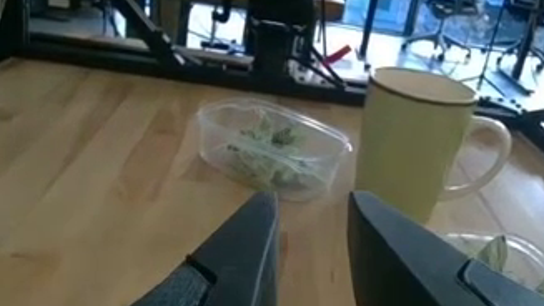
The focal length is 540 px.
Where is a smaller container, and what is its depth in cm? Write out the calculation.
Location: (270, 147)
Edge pixels: (199, 119), (335, 173)
Size in the image = √((335 - 199)² + (173 - 119)²) = 146 px
Physical size ≈ 13.8 cm
Depth = focal length · physical size / size in the image = 540 · 13.8 / 146 = 51.0 cm
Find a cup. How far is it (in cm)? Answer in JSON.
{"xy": [418, 122], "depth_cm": 43.4}
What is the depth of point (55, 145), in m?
0.518
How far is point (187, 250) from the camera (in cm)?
39.4
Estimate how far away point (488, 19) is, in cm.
422.3
